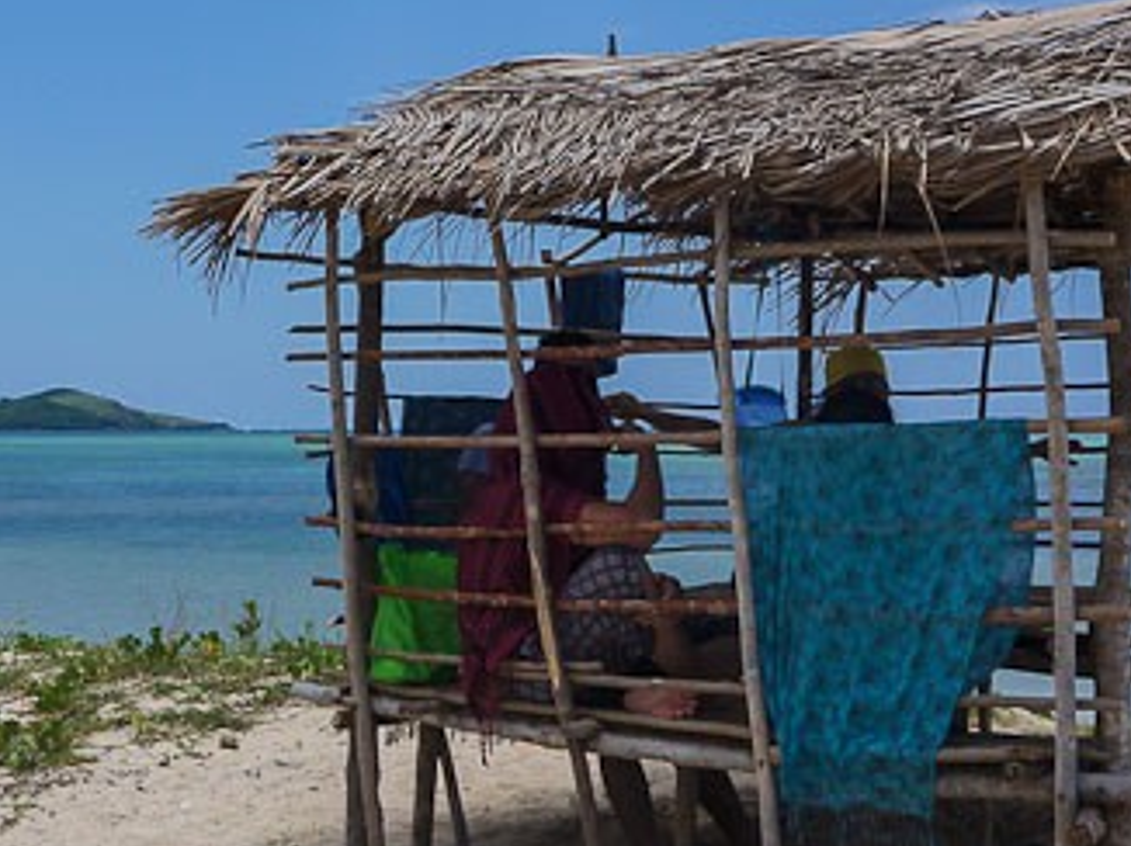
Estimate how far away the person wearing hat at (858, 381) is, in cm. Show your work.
Endpoints: (854, 337), (854, 424)
Real span ≈ 26.9 cm
Apparent span = 424 - 337 = 87 px
Focal length ≈ 2040 px
Distance from the camera = focal length · real span / apparent span = 2040 · 26.9 / 87 = 630.8 cm
